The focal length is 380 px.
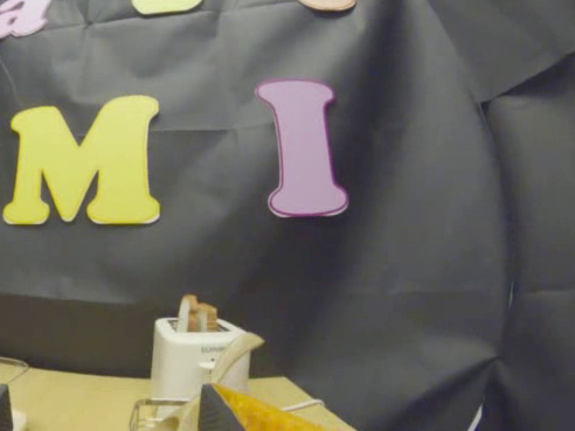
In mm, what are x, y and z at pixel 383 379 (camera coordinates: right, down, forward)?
(230, 344, 705)

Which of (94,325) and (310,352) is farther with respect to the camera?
(310,352)

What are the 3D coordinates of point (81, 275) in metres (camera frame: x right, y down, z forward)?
(-0.384, 0.127, 0.640)

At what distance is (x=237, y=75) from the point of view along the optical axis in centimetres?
78.4

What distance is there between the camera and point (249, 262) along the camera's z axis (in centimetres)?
70.1

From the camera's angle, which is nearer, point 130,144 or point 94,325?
point 94,325

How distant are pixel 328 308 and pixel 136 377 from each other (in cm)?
40.7

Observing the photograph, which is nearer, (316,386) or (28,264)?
(28,264)

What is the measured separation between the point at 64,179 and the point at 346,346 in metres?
0.68

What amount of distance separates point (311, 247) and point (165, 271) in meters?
0.28

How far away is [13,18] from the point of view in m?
0.79

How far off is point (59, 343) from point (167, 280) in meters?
0.27

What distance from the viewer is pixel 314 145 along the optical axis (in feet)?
2.45

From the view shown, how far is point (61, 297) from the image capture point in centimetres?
62.3

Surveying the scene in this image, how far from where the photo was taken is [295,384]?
72.3 cm

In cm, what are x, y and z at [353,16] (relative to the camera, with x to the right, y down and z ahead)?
(23.2, -54.2, 85.1)

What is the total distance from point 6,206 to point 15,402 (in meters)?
0.48

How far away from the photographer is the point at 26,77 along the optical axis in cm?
73.2

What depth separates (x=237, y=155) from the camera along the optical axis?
2.374 feet

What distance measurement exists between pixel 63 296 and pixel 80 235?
14.2 centimetres

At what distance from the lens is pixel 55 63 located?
750 mm
